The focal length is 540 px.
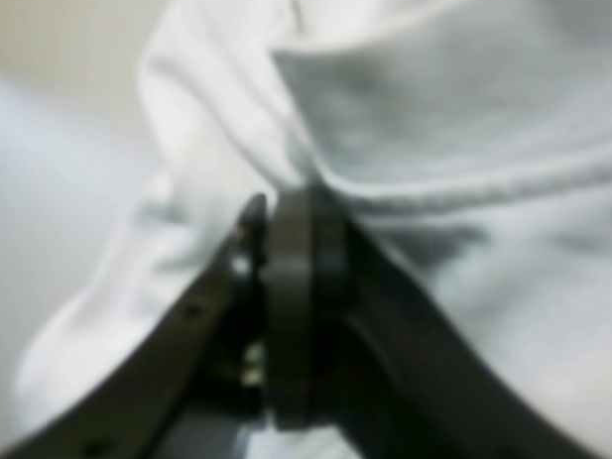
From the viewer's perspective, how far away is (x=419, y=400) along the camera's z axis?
0.07 m

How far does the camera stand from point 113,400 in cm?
6.5

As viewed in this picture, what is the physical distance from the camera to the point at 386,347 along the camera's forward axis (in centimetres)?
7.5

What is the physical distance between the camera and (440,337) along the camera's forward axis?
78mm

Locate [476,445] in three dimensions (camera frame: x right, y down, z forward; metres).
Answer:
(0.019, 0.024, 0.058)

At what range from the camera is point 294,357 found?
9.3 cm

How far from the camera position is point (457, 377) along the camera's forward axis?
7.0cm

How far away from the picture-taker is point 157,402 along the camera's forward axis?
65 mm

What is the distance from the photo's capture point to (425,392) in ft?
0.22

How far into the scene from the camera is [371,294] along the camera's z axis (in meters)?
0.09
